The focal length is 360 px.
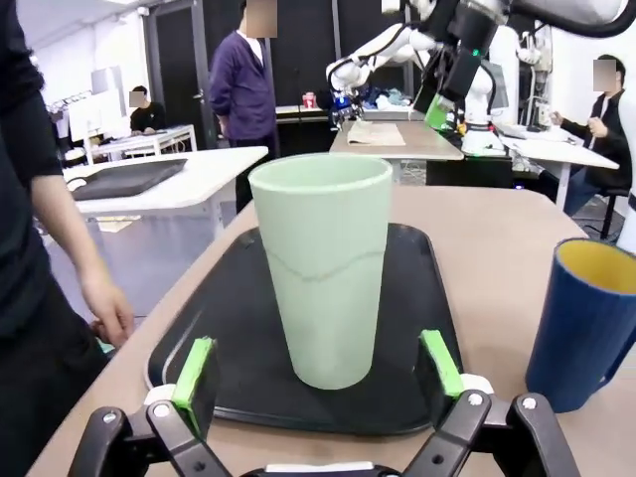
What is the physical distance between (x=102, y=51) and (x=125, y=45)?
1.434 ft

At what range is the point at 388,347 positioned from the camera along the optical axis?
0.30m

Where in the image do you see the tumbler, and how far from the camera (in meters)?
[320, 268], 0.202 meters

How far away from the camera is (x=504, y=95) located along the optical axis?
2379 millimetres

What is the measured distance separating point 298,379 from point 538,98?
5028 millimetres

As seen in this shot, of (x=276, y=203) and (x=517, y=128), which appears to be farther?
(x=517, y=128)

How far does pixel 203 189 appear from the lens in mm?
823

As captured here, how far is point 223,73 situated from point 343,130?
81.6 cm

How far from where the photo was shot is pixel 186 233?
284.0cm

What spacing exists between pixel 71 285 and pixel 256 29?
6.889 feet

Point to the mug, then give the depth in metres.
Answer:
(586,324), 0.169 metres

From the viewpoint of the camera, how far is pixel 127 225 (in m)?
3.10

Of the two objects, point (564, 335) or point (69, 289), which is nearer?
point (564, 335)

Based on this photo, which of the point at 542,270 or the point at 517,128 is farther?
the point at 517,128

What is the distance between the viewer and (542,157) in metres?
1.44

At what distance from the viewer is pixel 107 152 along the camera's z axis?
337.9 cm

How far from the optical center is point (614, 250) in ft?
0.65

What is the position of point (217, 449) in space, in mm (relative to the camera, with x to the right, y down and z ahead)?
(-70, 145, 219)

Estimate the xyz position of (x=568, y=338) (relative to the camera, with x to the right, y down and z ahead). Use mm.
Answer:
(159, 59, 183)
